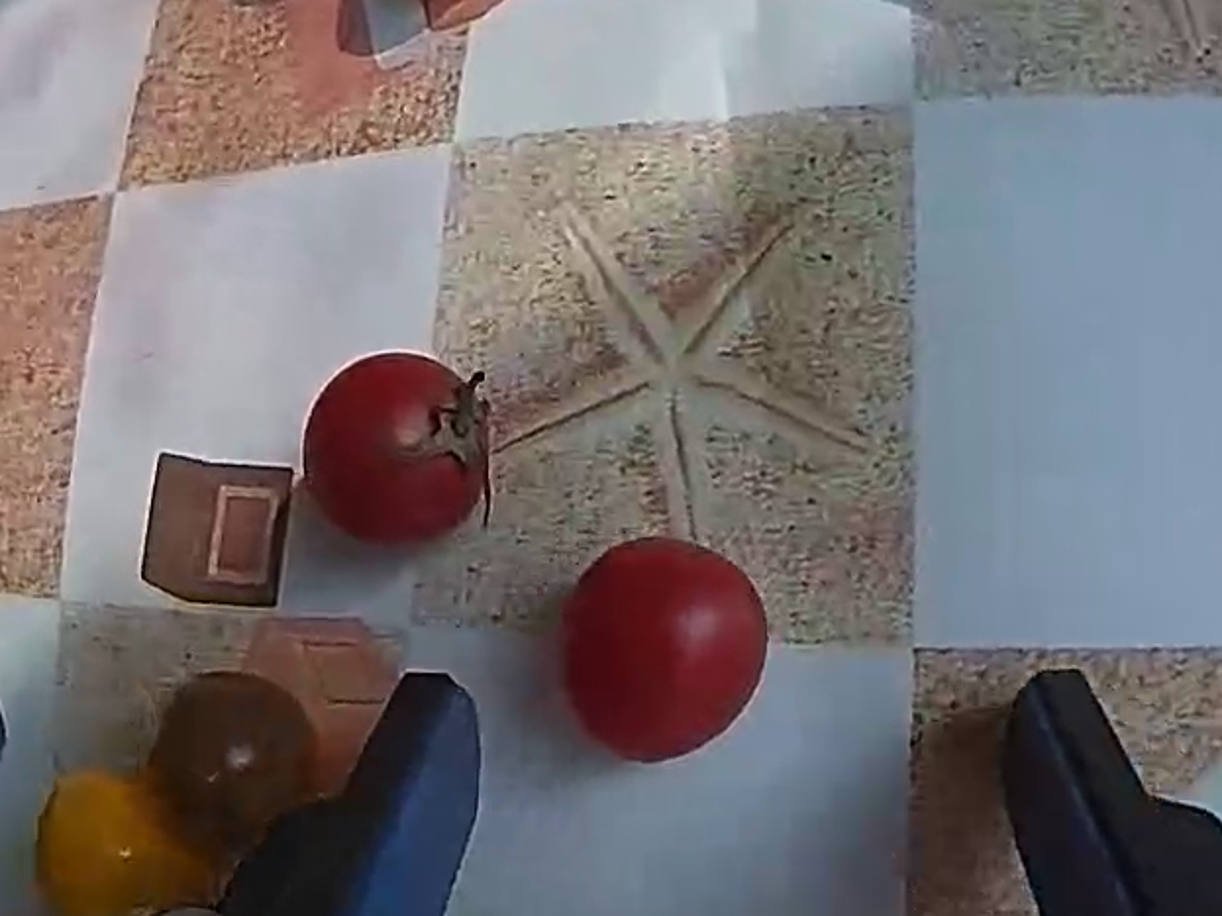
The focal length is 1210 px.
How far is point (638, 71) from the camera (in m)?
0.16
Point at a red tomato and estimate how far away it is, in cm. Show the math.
Position in the image: (665, 644)
Endpoints: (642, 761), (679, 540)
Size in the image = √((679 − 642)² + (761 − 540)²) = 224 px
Real size ≈ 2.4 cm
Depth = focal length × real size ÷ size in the image = 1210 × 2.4 ÷ 224 = 13.0 cm
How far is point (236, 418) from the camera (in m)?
0.16
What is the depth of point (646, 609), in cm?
12.4
